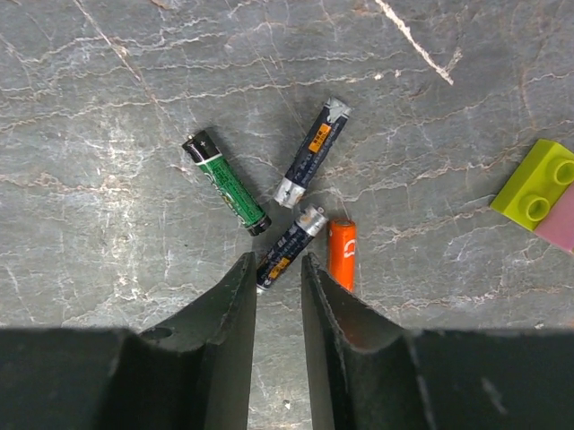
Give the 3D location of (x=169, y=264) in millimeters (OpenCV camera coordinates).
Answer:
(-48, 20, 156)

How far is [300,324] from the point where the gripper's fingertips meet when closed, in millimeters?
38

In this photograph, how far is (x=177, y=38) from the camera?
0.428ft

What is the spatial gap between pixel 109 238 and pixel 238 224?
0.166ft

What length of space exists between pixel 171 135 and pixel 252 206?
39mm

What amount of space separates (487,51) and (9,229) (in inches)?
7.49

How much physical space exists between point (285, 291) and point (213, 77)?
89 millimetres

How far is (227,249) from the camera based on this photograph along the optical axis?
0.512 feet

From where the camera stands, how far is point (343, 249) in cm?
14.9

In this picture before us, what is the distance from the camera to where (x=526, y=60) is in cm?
14.1

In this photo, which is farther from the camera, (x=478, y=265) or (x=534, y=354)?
(x=478, y=265)

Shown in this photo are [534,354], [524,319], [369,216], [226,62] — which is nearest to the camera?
[534,354]

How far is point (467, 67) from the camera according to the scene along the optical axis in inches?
5.53

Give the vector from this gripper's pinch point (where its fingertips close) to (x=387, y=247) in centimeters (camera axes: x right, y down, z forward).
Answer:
(4.4, -0.4, 1.2)

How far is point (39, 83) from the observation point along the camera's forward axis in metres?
0.132

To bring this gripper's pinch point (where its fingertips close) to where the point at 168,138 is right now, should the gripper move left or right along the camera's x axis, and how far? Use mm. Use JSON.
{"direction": "left", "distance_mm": 40}

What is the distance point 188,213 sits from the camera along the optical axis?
15.0 cm

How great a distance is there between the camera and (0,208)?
0.473 ft

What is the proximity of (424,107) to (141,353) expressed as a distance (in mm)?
137

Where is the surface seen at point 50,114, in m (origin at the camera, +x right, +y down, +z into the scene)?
(-0.083, -0.036, 0.135)

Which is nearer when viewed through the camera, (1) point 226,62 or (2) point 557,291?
(1) point 226,62

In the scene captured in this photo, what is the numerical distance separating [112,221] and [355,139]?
3.87 inches

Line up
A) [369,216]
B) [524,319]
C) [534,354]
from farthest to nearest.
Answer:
[524,319]
[369,216]
[534,354]

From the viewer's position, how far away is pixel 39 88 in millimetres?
132

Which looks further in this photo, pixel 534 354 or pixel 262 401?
pixel 262 401

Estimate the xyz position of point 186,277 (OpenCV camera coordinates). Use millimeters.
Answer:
(-41, 26, 159)

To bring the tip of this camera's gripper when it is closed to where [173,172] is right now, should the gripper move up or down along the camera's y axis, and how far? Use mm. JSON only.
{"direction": "up", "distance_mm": 33}
